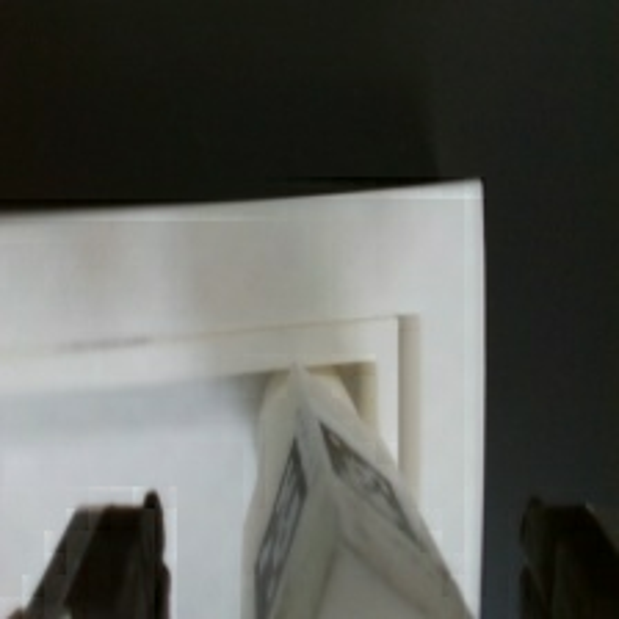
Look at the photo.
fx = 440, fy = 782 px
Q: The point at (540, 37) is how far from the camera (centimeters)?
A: 15.0 centimeters
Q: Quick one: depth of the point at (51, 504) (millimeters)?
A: 136 millimeters
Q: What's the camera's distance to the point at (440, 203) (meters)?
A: 0.125 meters
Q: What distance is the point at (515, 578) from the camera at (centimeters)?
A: 16.5 centimeters
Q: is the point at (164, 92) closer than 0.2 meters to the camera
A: yes
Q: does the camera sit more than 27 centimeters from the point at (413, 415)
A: no
